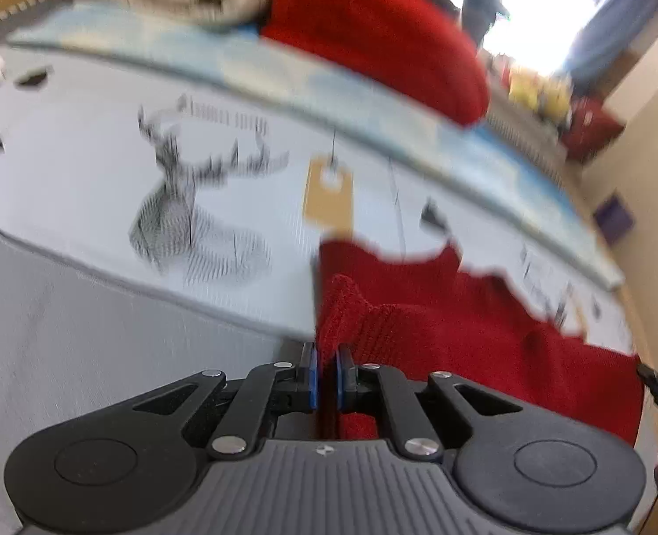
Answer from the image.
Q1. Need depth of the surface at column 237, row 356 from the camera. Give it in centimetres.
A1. The surface at column 237, row 356 sits about 21.0 centimetres away.

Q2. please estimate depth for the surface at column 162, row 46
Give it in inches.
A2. I'd estimate 15.2 inches.

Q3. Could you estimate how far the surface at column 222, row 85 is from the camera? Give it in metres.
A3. Its depth is about 0.385 metres.

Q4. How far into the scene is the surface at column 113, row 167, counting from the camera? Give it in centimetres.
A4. I'd say 24.0 centimetres.

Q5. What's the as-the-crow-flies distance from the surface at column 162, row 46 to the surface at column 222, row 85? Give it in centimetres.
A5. Roughly 16.2 centimetres in a straight line.

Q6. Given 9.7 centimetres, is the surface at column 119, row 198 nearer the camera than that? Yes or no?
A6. no

